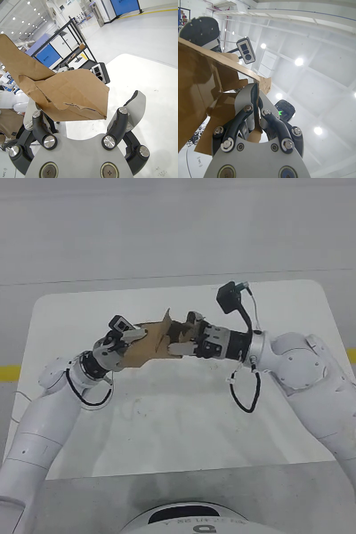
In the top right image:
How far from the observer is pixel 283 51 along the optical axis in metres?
8.075

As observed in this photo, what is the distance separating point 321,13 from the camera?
13.506 feet

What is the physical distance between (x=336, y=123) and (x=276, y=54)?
25.413ft

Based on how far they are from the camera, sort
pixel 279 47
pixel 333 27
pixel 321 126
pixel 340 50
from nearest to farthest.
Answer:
pixel 333 27 → pixel 340 50 → pixel 321 126 → pixel 279 47

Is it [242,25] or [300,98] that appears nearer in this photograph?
[300,98]

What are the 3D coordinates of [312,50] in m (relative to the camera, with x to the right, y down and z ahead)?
(3.566, -3.043, 6.707)

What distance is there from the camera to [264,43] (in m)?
8.911

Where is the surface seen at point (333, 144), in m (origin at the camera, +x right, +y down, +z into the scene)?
(5.302, 4.388, 6.367)

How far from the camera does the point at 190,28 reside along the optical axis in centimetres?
8.7

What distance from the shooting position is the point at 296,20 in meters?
5.866

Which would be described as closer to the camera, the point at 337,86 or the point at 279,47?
the point at 337,86

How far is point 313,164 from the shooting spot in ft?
23.487

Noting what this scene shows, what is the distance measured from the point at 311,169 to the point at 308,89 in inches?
300.98

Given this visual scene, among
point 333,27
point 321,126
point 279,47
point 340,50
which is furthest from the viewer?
point 279,47

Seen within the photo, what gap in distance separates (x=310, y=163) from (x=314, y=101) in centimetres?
593.0

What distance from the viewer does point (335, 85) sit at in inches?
245.77

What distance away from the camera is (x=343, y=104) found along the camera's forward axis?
607.7cm

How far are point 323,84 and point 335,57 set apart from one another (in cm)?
203.5

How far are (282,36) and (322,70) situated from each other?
463.8 centimetres

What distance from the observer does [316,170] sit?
7040 mm

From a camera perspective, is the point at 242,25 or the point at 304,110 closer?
the point at 304,110

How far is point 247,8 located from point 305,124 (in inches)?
470.51

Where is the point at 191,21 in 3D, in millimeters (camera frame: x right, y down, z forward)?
(-94, -86, 83)
